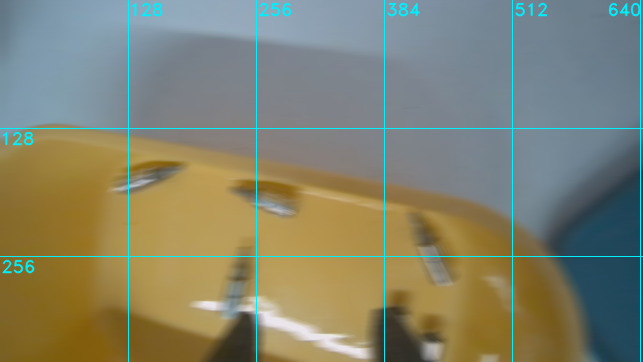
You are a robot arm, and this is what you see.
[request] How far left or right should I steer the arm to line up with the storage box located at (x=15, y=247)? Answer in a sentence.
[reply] To be in line with the storage box located at (x=15, y=247), the fingertips should slide 14.6 centimeters to the left.
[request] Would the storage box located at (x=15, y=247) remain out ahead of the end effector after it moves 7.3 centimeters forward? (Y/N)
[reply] N
